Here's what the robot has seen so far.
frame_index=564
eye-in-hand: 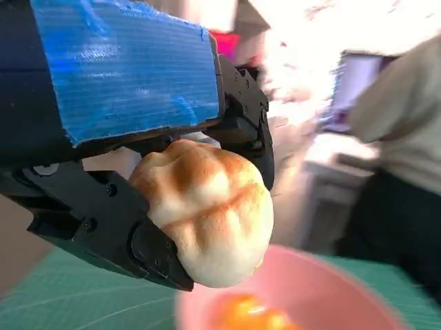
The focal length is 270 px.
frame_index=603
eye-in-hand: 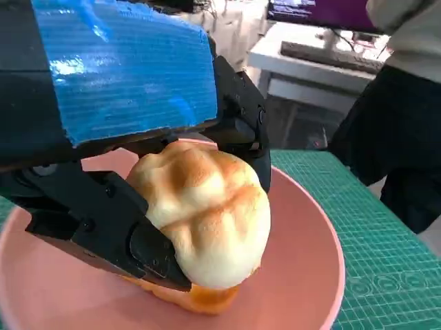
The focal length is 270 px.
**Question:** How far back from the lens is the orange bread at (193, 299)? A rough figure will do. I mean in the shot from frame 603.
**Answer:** 18 centimetres.

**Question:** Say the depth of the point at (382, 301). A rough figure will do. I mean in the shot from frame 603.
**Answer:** 25 centimetres.

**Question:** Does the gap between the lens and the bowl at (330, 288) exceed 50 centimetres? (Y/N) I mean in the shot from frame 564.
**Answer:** N.

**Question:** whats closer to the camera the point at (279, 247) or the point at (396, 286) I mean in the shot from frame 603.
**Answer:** The point at (279, 247).

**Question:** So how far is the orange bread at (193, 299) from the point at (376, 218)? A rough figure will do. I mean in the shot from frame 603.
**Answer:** 28 centimetres.

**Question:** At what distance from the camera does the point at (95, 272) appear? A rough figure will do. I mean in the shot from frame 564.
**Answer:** 35 centimetres.

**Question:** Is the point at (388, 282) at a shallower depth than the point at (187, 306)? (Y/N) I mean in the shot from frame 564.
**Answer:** N.

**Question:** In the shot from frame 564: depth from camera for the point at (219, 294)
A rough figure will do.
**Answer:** 27 centimetres.

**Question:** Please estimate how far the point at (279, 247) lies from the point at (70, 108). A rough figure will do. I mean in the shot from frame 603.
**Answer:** 19 centimetres.

